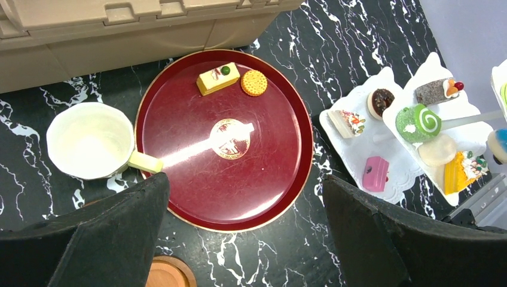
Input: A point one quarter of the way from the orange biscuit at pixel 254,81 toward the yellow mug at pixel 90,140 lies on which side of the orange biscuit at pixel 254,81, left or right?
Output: left
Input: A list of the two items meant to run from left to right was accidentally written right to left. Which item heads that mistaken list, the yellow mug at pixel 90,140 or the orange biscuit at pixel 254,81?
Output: the orange biscuit
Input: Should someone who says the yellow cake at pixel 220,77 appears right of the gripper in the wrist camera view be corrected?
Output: yes
